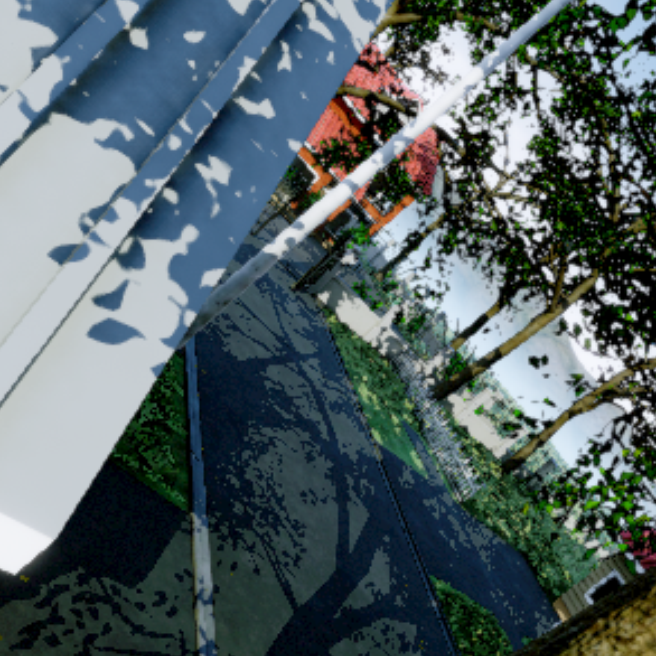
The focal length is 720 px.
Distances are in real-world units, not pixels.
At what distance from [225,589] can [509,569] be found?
14560mm

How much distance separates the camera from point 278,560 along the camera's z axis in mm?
11471

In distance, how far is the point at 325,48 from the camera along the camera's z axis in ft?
13.2

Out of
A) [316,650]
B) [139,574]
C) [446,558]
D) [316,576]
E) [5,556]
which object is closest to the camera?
[5,556]

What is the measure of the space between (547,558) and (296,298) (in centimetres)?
1383

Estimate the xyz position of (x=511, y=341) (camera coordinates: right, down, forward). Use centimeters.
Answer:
(823, 62, 3082)

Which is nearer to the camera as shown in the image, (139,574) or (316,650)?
(139,574)

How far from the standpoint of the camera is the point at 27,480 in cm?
269

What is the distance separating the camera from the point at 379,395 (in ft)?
83.6

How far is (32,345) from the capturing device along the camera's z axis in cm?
274

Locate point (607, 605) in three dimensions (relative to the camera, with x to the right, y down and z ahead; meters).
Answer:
(1.29, 1.29, 3.05)

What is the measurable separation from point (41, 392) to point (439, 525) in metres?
18.3

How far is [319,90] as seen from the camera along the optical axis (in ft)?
13.0

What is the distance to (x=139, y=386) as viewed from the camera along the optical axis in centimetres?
302

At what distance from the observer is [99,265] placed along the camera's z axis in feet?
9.67

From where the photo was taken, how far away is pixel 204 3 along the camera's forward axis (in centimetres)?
355

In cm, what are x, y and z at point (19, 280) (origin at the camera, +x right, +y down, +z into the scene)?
(-104, -15, 280)

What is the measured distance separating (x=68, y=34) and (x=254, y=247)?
78.1 ft

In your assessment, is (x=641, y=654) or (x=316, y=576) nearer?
(x=641, y=654)

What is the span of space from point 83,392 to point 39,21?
55.2 inches

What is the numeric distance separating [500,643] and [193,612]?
396 inches

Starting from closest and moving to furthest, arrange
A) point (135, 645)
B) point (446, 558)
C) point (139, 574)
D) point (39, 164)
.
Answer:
point (39, 164) < point (135, 645) < point (139, 574) < point (446, 558)

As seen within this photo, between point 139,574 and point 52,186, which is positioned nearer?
point 52,186
